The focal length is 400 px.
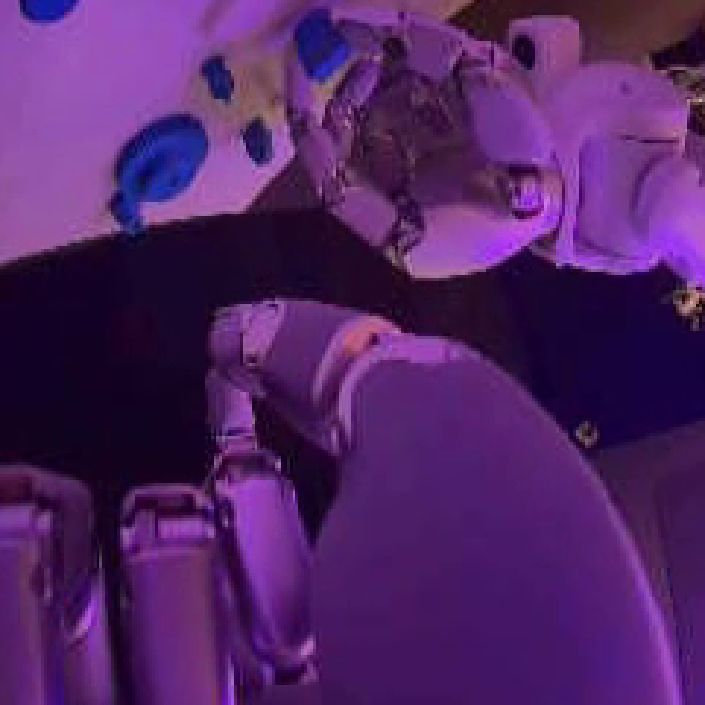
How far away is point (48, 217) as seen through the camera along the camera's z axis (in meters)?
0.201

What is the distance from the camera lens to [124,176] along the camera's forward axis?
21.1 centimetres

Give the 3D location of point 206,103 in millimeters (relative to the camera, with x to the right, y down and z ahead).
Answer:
(-86, -124, 218)

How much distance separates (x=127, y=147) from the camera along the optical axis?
0.662 ft

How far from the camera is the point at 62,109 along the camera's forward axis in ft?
0.483

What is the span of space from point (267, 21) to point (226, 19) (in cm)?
2.5

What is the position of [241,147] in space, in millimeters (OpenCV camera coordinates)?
(-84, -131, 292)

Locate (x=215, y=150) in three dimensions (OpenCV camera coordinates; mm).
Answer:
(-98, -123, 272)

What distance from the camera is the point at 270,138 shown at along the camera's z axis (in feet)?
0.889

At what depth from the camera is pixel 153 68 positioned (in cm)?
16.8

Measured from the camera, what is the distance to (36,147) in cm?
15.2

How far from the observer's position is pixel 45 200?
0.187 meters

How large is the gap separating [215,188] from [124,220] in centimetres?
9.8

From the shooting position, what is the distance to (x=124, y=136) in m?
0.194
